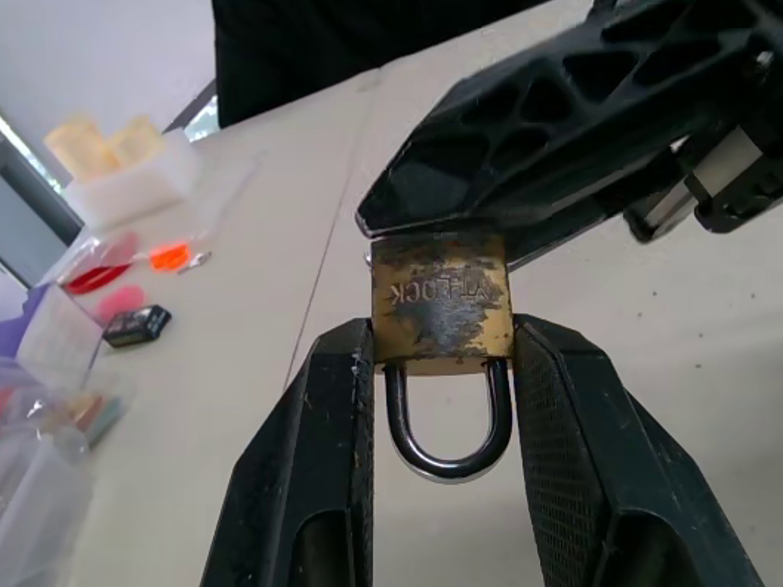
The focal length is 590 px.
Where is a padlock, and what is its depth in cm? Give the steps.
Location: (440, 284)
Endpoints: (437, 235), (452, 481)
Span in the image = √((452 − 437)² + (481 − 235)²) = 246 px
Actual span ≈ 4.2 cm
Distance from the camera = focal length × actual span ÷ span in the image = 590 × 4.2 ÷ 246 = 10.1 cm
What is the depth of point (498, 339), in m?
0.096
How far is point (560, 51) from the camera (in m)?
0.100
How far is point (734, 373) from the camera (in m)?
0.219
